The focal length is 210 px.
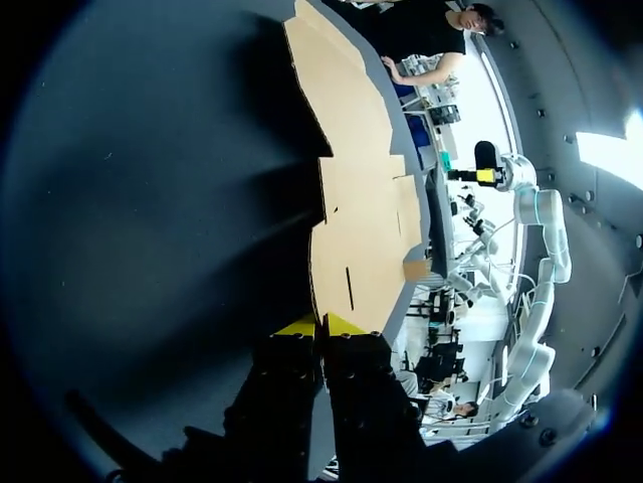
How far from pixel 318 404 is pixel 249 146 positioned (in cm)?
20.8

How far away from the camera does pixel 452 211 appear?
3.568m

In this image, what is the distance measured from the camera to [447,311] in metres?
1.751

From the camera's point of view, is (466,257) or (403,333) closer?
(466,257)

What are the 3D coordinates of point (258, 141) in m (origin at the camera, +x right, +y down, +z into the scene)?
(-0.042, -0.062, 0.123)

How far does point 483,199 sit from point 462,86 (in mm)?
2518

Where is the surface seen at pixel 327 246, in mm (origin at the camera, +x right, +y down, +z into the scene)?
(2, 6, 131)

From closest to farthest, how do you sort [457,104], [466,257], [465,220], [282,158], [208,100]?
[208,100], [282,158], [465,220], [466,257], [457,104]

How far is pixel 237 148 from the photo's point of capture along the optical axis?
110 mm

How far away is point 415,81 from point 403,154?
0.930 m

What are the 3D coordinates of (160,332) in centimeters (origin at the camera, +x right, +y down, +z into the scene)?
(-7.2, 4.2, 6.6)

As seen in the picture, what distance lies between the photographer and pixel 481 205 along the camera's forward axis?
1.789m

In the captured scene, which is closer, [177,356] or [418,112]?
[177,356]

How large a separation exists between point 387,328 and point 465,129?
15.455 feet

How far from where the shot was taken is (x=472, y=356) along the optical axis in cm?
446.9

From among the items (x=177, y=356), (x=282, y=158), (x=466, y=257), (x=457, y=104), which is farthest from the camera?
(x=457, y=104)

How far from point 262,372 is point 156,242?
0.069 metres

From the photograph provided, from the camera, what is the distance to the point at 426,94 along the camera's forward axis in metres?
3.098

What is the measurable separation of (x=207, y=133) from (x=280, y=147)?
0.186 ft

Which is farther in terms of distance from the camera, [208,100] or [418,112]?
[418,112]

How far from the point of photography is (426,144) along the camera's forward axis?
359.2 cm

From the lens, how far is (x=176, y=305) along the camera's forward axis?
7.6cm

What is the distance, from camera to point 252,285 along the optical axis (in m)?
0.113
